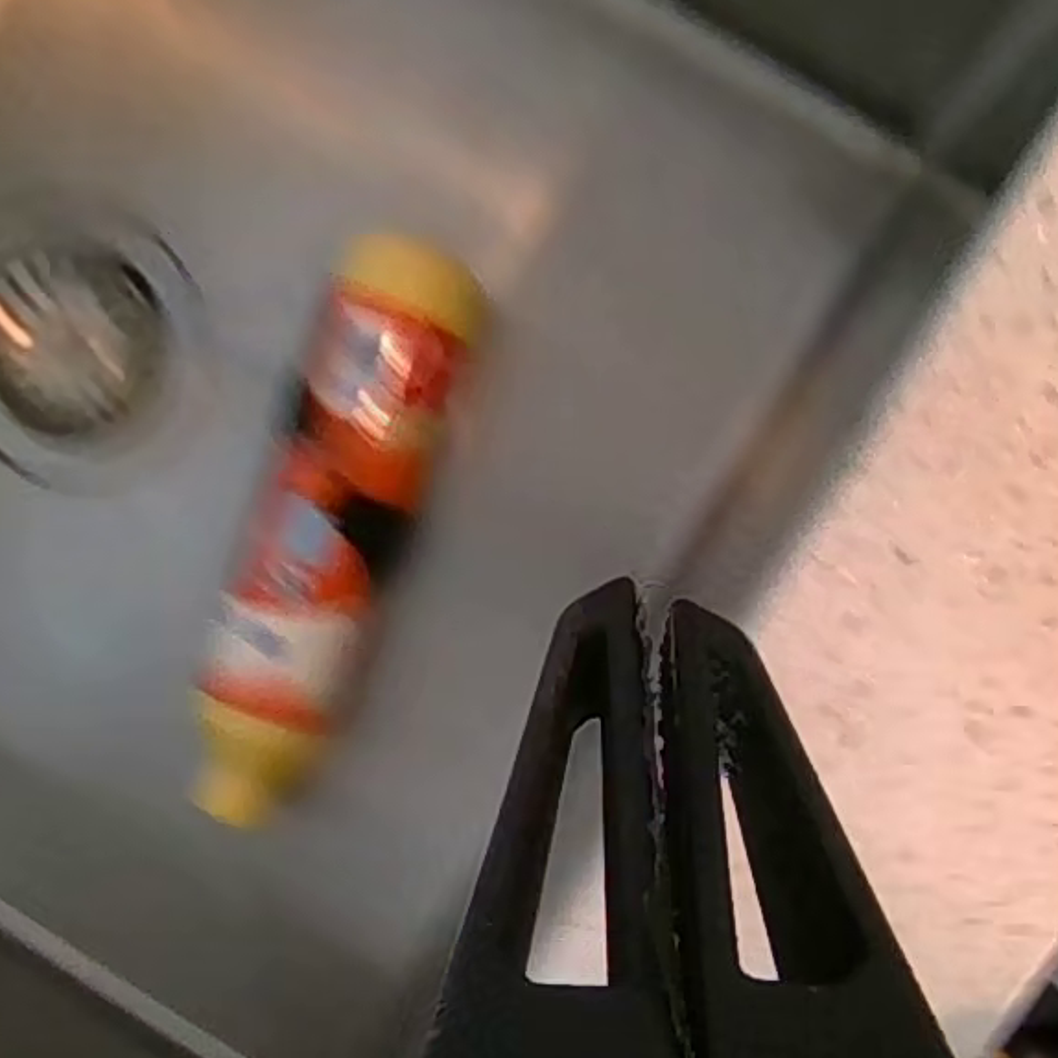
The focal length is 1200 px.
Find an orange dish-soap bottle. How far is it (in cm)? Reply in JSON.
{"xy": [402, 305], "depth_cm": 43.2}
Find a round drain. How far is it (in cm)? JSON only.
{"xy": [58, 373], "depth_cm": 49.4}
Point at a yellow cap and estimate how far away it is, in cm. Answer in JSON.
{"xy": [231, 793], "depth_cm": 46.8}
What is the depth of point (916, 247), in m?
0.439
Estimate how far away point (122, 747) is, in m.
0.511
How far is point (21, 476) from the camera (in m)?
0.501
